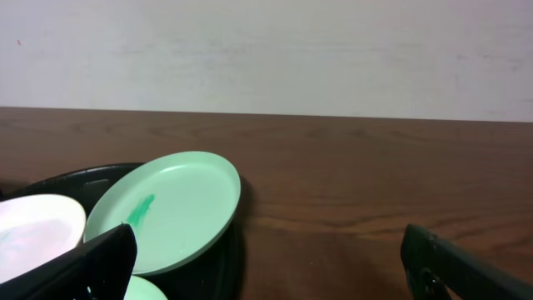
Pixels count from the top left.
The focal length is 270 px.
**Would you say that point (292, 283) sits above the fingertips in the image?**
no

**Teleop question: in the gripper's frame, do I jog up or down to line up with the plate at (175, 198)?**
down

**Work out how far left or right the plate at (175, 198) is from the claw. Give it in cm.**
left: 11.7 centimetres

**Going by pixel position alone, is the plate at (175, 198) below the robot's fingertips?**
no

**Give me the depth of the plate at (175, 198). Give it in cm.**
35.1 centimetres

